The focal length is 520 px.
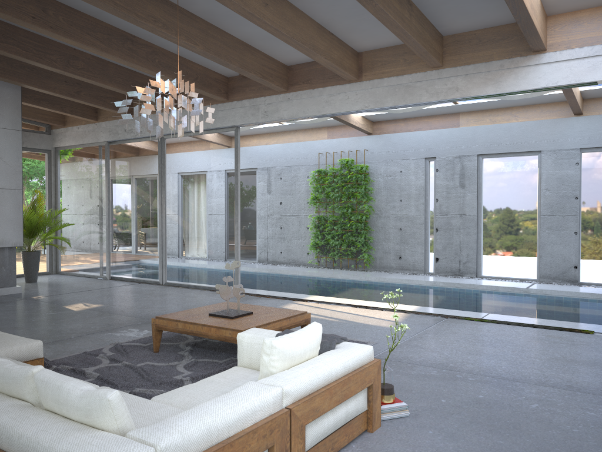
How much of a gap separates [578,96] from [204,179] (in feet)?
21.4

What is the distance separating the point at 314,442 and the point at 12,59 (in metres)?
7.75

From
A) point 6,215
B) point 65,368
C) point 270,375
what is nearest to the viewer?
point 270,375

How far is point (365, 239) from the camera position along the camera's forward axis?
38.5 ft

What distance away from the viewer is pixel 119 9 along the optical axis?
17.4 ft

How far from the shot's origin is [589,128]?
936 cm

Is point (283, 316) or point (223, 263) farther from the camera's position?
point (223, 263)

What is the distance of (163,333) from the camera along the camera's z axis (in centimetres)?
569

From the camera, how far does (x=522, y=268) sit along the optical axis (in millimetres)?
10112

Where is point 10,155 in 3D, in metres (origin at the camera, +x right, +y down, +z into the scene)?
(-4.72, -1.14, 8.48)

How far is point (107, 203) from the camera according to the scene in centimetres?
1033

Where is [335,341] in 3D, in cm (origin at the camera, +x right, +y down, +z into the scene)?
(21, 70, 317)

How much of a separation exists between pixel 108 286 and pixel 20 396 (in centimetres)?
753

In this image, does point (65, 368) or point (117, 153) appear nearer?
point (65, 368)

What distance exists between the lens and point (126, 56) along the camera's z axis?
6.78 metres

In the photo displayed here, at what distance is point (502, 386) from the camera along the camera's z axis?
3.96m

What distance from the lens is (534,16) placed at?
516 cm

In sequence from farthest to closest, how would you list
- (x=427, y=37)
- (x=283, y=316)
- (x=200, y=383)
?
(x=427, y=37) → (x=283, y=316) → (x=200, y=383)

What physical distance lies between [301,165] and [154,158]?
417cm

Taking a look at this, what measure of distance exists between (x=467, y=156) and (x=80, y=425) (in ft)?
32.2

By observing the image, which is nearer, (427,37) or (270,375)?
(270,375)

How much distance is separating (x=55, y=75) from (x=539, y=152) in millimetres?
8666

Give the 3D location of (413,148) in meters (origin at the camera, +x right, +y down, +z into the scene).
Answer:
(2.42, -1.67, 11.21)
